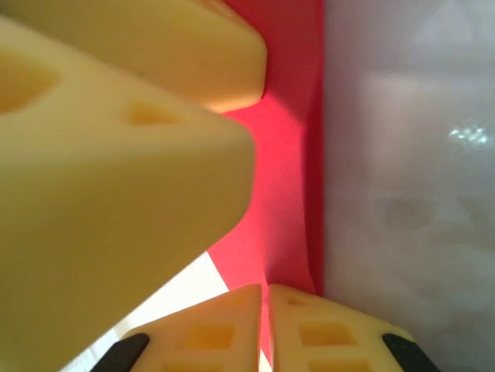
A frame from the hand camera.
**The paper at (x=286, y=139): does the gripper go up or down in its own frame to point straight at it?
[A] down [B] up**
B

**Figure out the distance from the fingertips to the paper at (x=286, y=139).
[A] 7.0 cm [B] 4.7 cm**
B

